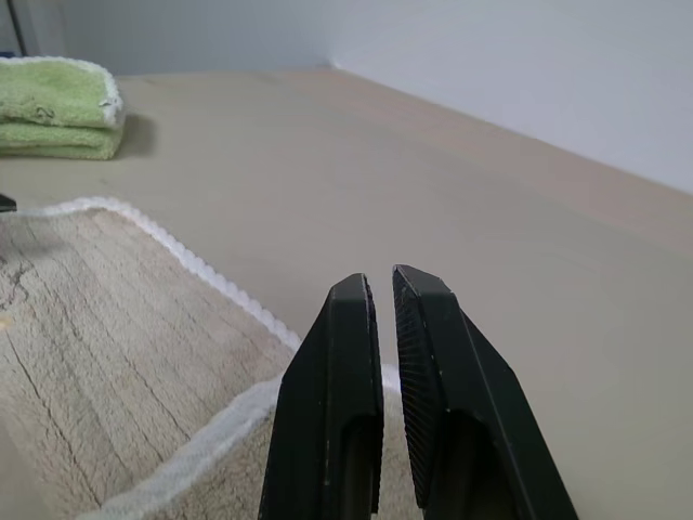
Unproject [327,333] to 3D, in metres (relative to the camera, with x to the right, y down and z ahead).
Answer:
(-0.003, 0.012, 0.072)

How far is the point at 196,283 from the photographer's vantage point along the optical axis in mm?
251

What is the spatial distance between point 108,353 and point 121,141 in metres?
0.291

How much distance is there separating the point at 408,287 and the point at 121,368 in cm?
16.4

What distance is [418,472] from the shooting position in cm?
6.9

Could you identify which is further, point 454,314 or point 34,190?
point 34,190

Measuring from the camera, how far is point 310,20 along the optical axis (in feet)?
2.709

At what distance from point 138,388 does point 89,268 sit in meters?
0.103

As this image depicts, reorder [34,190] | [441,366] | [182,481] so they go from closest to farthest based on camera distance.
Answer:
[441,366] < [182,481] < [34,190]

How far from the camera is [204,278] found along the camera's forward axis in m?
0.254

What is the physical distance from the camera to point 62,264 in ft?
0.820

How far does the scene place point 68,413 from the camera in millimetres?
174

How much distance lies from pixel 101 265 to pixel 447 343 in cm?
24.7

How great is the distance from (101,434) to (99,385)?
26 millimetres

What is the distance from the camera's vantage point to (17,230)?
275 mm

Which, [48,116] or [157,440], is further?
[48,116]

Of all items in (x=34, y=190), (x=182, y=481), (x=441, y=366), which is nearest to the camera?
(x=441, y=366)

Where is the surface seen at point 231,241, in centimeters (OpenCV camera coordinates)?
(-7.6, -1.2, 29.1)

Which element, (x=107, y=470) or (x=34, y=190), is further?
(x=34, y=190)

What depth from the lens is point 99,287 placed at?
237 millimetres

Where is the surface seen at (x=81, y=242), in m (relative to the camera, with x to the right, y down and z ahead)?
(-0.168, -0.011, 0.273)

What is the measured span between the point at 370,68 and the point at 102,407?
75.9cm

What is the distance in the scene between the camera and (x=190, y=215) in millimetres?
315
